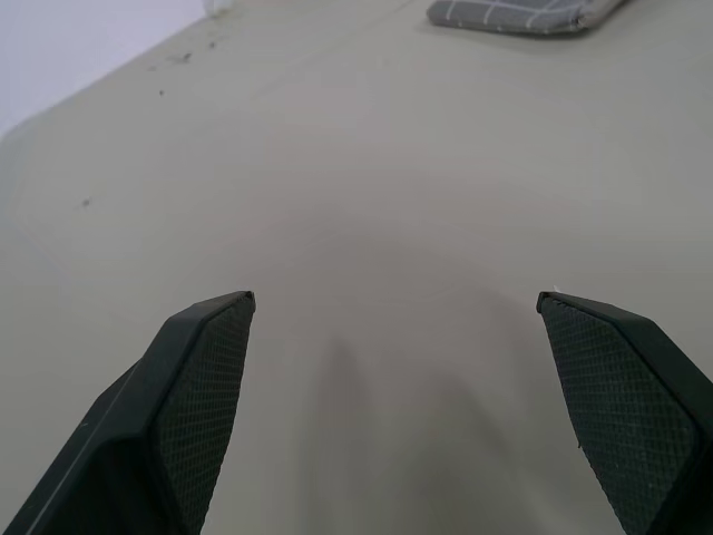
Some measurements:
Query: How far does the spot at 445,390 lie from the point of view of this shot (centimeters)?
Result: 11.4 centimeters or so.
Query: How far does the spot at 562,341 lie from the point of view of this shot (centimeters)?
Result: 9.4 centimeters or so.
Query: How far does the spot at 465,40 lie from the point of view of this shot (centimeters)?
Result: 26.4 centimeters or so.
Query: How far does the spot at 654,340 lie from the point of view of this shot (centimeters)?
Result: 7.1 centimeters or so.
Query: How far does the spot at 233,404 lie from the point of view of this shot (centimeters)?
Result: 8.6 centimeters or so.
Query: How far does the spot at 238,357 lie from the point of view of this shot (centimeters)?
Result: 9.1 centimeters or so.
